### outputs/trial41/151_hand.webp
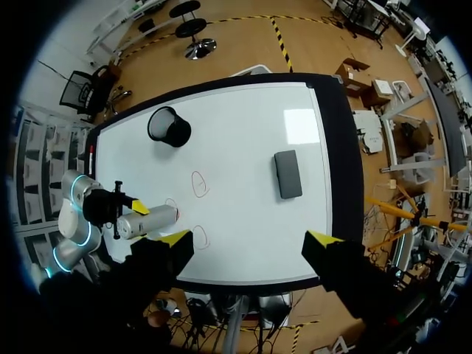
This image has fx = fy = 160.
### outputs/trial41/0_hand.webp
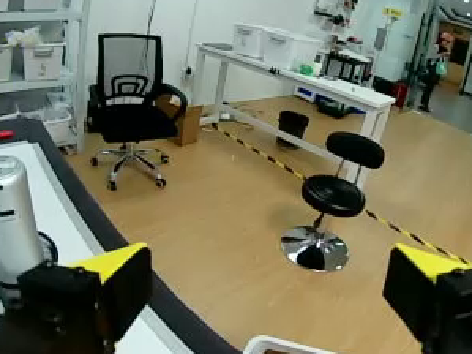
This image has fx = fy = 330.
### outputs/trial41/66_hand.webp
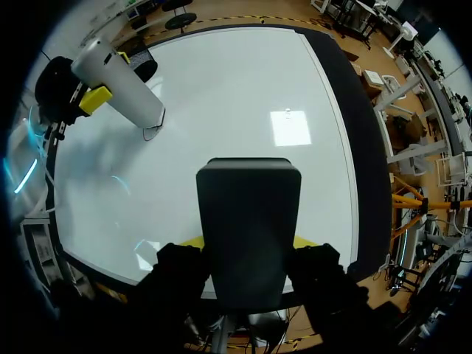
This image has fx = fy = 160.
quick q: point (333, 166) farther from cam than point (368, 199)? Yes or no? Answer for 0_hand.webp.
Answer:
yes
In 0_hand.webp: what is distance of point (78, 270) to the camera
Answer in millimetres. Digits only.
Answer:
70
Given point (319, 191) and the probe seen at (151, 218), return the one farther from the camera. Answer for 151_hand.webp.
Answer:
point (319, 191)
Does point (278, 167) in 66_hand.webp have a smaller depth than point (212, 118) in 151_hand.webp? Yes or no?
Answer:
yes
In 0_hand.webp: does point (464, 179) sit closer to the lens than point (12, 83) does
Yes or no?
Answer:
no
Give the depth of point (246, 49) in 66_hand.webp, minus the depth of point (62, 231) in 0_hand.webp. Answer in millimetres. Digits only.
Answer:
-203
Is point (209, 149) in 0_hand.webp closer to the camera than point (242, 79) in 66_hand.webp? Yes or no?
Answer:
no
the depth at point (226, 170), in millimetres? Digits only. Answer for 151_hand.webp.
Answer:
398
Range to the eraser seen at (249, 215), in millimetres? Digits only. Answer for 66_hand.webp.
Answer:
78
